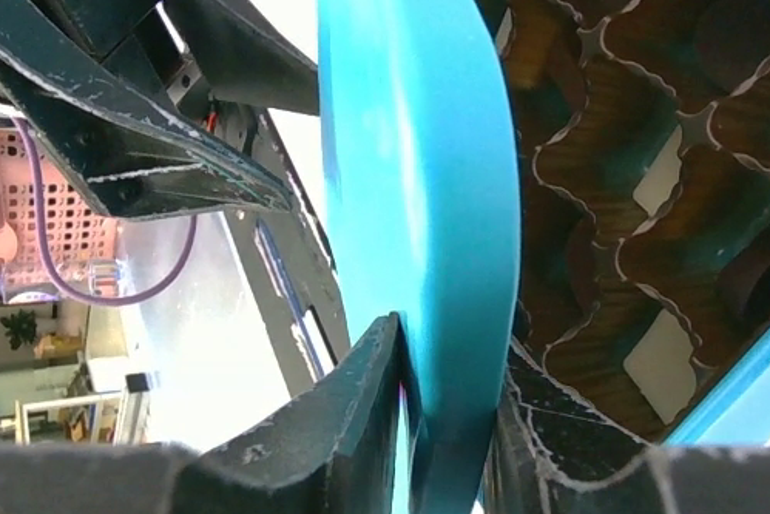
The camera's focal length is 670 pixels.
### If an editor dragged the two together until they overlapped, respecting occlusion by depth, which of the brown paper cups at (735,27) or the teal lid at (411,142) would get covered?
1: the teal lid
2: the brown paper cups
2

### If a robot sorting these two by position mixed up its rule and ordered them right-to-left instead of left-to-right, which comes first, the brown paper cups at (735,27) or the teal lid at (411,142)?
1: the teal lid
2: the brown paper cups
2

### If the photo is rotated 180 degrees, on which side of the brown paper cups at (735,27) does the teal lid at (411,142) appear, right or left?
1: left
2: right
2

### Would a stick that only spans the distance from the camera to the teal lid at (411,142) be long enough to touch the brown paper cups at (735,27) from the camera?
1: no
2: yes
1

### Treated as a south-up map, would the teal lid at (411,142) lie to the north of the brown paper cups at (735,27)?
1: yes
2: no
1

